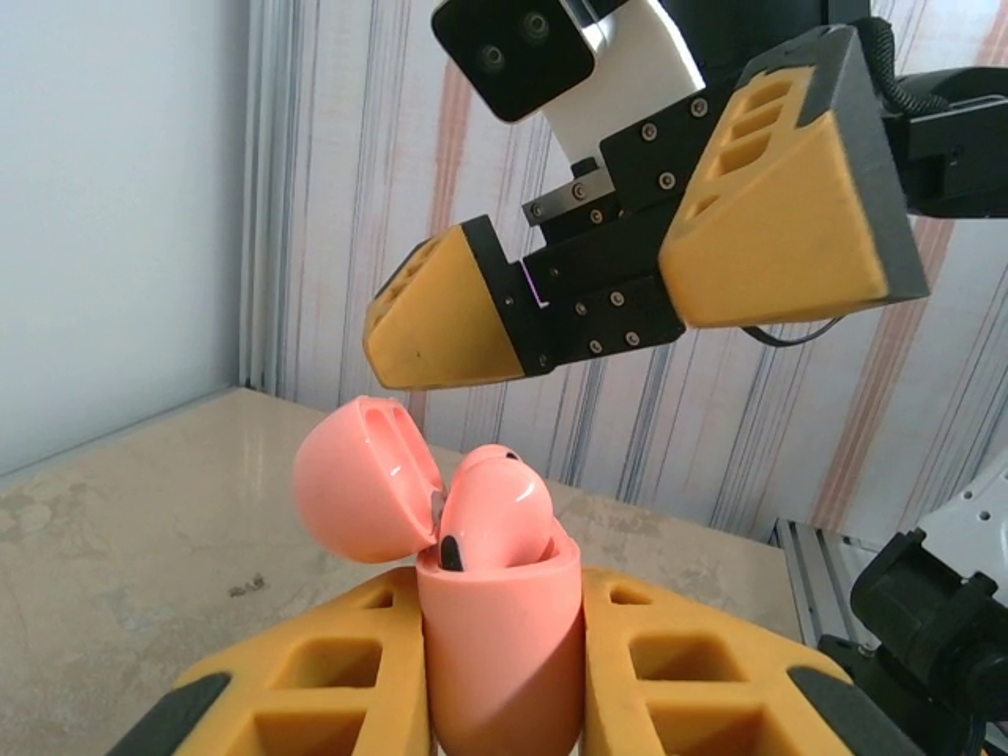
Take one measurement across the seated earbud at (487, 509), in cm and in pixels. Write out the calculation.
Real span ~ 1.4 cm
Opposite edges: (444, 509), (552, 509)
Span in the image = 552 - 444 = 108 px
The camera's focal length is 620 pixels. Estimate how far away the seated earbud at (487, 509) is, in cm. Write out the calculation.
Depth = focal length * real span / span in the image = 620 * 1.4 / 108 = 8.0 cm
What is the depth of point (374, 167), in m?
0.773
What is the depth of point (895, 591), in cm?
38.5
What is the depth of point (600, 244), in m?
0.206
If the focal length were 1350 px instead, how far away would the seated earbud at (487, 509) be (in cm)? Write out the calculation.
Depth = focal length * real span / span in the image = 1350 * 1.4 / 108 = 17.5 cm
